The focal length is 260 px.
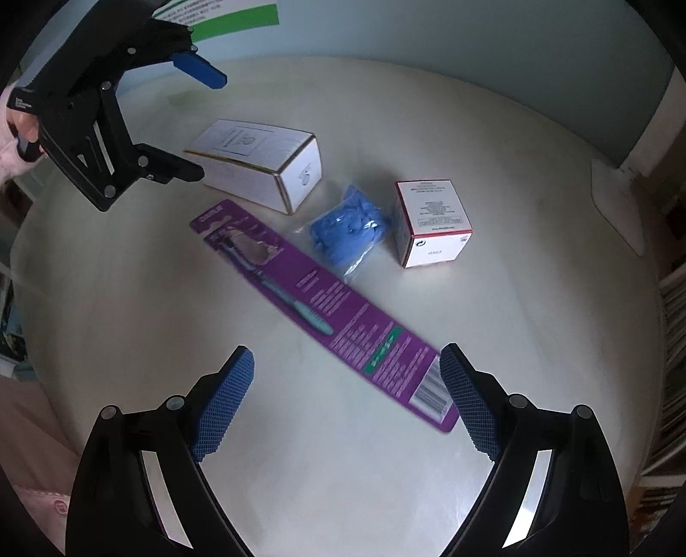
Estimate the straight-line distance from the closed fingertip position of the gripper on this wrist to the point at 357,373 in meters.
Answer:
0.03

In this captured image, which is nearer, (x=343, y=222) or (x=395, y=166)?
(x=343, y=222)

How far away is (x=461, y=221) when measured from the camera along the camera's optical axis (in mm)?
144

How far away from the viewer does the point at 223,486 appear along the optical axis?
4.68 inches

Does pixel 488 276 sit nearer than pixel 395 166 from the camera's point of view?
Yes

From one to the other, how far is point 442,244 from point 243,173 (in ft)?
0.48

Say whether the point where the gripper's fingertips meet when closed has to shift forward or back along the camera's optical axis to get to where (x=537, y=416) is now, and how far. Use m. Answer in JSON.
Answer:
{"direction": "back", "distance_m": 0.072}

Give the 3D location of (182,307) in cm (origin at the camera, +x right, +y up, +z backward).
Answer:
(-12.3, -2.2, -16.9)

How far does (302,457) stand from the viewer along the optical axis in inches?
5.12

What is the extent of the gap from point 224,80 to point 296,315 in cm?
20.6

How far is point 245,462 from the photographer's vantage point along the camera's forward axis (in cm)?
12.7

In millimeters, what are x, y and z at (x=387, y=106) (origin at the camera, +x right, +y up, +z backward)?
(48, 204, -260)

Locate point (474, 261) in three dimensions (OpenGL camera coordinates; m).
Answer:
(0.094, 0.013, -0.177)

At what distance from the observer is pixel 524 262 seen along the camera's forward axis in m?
0.17

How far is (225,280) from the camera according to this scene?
177 mm

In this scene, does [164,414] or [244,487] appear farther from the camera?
[244,487]

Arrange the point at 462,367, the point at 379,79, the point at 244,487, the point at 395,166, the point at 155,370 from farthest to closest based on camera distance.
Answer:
the point at 379,79, the point at 395,166, the point at 155,370, the point at 244,487, the point at 462,367

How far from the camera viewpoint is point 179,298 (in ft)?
0.57

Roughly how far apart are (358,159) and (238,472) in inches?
10.41

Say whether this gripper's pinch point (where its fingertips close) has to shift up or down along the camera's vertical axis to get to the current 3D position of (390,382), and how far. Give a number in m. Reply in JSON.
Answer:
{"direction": "down", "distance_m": 0.021}

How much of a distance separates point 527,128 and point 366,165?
10.20 inches

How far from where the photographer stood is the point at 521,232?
186mm

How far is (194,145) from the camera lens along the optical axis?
0.18 metres

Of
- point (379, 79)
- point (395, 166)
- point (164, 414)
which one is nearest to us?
point (164, 414)

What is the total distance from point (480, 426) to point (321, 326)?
0.10 metres

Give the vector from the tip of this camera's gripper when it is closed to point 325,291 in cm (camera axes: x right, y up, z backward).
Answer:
(-1.4, 2.9, -3.2)

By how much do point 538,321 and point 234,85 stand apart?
0.51 metres
